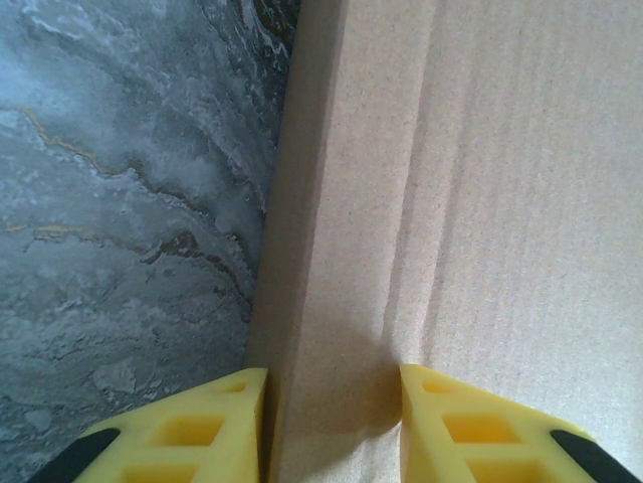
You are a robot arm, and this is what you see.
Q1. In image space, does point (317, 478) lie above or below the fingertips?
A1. Below.

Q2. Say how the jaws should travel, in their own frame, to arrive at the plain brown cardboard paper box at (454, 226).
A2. Right: 3.1 centimeters, up: 3.2 centimeters, forward: 2.4 centimeters.

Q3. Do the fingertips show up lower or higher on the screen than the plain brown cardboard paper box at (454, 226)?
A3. Lower.

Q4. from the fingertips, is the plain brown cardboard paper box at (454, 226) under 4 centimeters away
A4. No.

